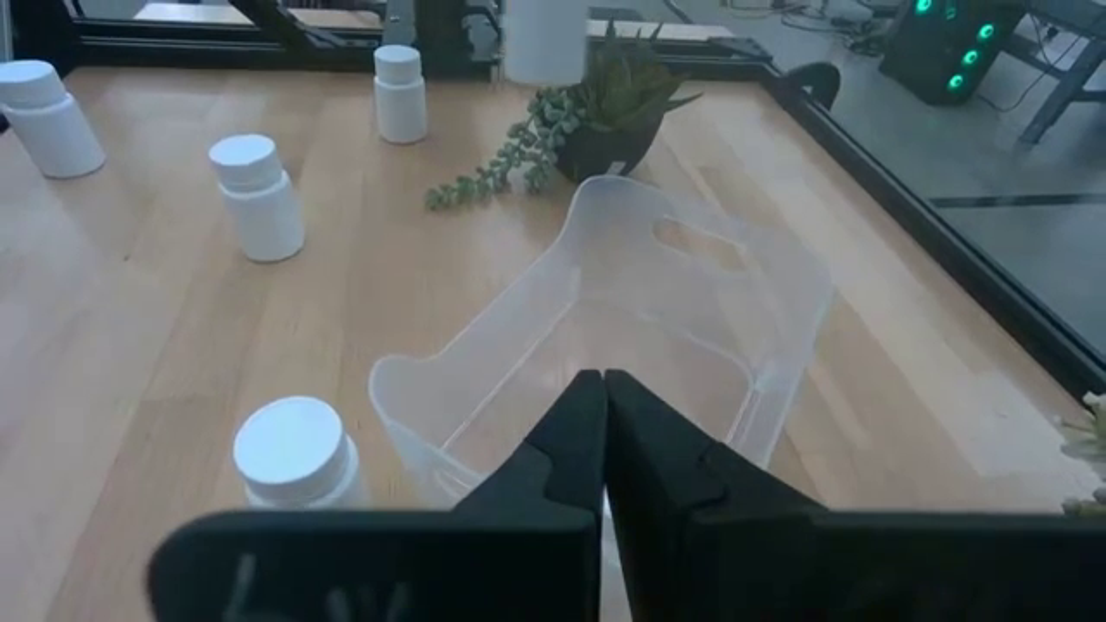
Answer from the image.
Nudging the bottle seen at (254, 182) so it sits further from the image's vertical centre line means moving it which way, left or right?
Left.
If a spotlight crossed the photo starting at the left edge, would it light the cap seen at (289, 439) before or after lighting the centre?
Before.
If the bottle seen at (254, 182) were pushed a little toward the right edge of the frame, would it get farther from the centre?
No.
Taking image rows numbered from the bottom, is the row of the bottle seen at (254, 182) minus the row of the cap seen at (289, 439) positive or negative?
Positive.
